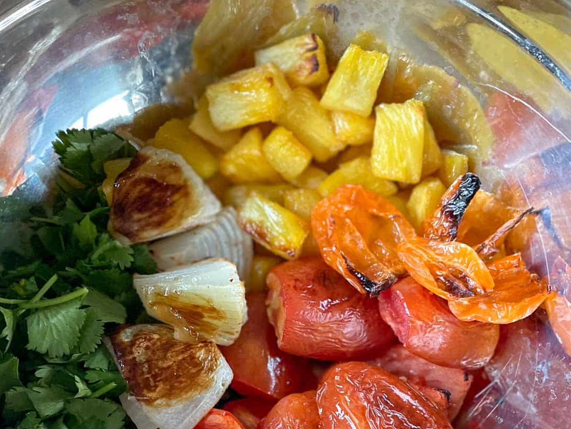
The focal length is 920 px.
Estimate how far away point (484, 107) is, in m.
0.321
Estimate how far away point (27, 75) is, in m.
0.311
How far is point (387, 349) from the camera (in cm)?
31.4
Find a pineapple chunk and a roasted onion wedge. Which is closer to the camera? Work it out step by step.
Pineapple chunk: pixel (247, 97), depth ≈ 32.1 cm
Roasted onion wedge: pixel (167, 378), depth ≈ 28.7 cm
Compare the depths: 28.7 < 32.1
Answer: roasted onion wedge
